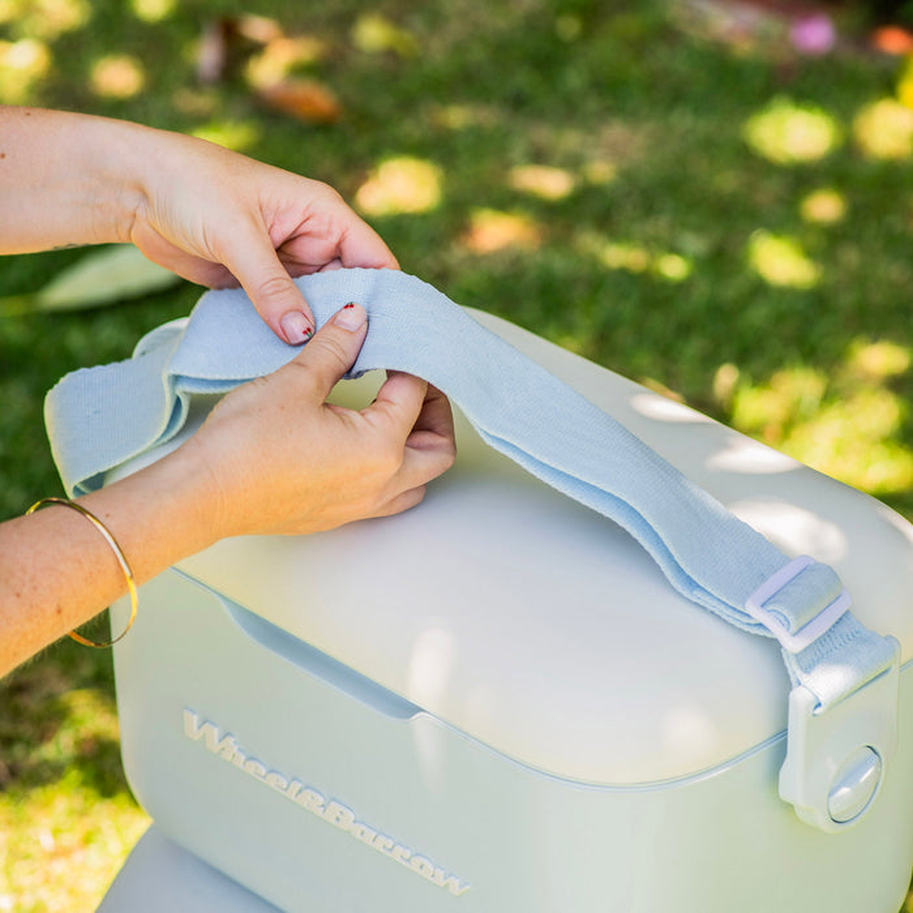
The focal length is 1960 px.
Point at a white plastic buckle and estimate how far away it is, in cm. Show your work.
Position in the image: (840, 751)
Opposite edges: (806, 822), (895, 641)
Apparent size = sqrt((895 - 806)^2 + (822 - 641)^2) = 202 px
Real size: about 8.3 cm
Depth = focal length * real size / apparent size = 1960 * 8.3 / 202 = 80.5 cm
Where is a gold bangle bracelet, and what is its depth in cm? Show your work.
Position in the image: (116, 554)
Opposite edges: (67, 498), (125, 633)
Apparent size = sqrt((125 - 67)^2 + (633 - 498)^2) = 147 px
Real size: about 5.9 cm
Depth = focal length * real size / apparent size = 1960 * 5.9 / 147 = 78.7 cm
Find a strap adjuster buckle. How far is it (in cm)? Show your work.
Position in the image: (776, 621)
Opposite edges: (754, 591), (831, 626)
Apparent size = sqrt((831 - 754)^2 + (626 - 591)^2) = 85 px
Real size: about 3.5 cm
Depth = focal length * real size / apparent size = 1960 * 3.5 / 85 = 80.7 cm
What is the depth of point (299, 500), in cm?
81.0
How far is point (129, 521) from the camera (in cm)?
78.2
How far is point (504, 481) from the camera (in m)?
0.89
